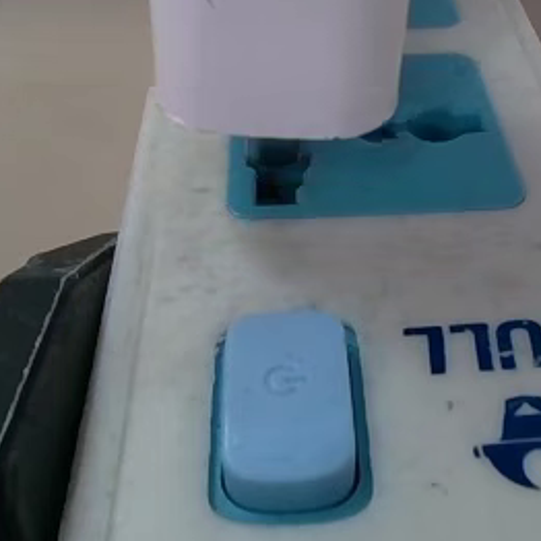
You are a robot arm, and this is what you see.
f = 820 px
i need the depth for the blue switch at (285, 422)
about 6.6 cm
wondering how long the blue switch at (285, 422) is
about 1.7 cm
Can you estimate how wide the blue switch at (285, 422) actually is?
about 1.1 cm
